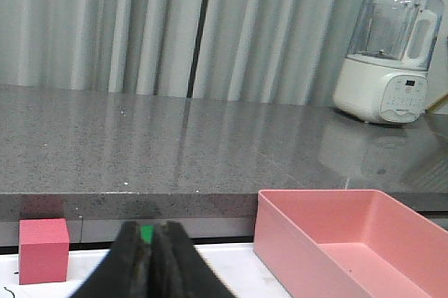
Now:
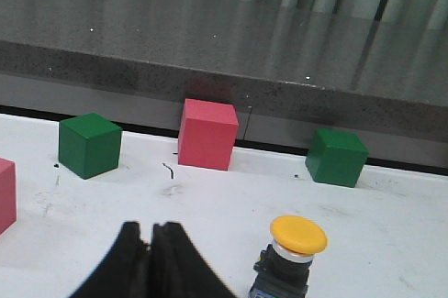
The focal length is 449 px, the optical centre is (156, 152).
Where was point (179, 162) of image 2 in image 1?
[20, 283]
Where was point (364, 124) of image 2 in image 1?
[175, 215]
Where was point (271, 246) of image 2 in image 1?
out of view
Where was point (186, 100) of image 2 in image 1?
[21, 222]
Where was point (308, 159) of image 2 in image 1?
hidden
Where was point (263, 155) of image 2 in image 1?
[99, 255]
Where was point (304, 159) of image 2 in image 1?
hidden
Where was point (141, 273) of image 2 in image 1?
on the gripper
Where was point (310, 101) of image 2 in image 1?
[130, 204]
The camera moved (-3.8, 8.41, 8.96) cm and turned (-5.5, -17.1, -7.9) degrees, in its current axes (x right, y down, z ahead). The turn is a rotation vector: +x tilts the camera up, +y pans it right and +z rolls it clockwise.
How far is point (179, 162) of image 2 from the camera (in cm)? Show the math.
In image 1: (20, 283)
Lens distortion: small
Without the rotation = (20, 283) rotated by (5.5, 17.1, 7.9) degrees = (146, 223)
Shift in y = 223 − 162 = 61 px
Pixels from centre = 223 − 152 = 71 px
Depth = (focal length × move down − pixels from centre × move ahead) ÷ shift = (449 × 8.41 − 71 × 8.96) ÷ 61 = (3776.09 − 636.16) ÷ 61 = 3139.93 ÷ 61 = 51.5 cm
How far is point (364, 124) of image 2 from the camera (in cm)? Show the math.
In image 1: (175, 215)
Lens distortion: small
Without the rotation = (175, 215) rotated by (5.5, 17.1, 7.9) degrees = (307, 185)
Shift in y = 185 − 124 = 61 px
Pixels from centre = 185 − 152 = 33 px
Depth = (focal length × move down − pixels from centre × move ahead) ÷ shift = (449 × 8.41 − 33 × 8.96) ÷ 61 = (3776.09 − 295.68) ÷ 61 = 3480.41 ÷ 61 = 57.1 cm
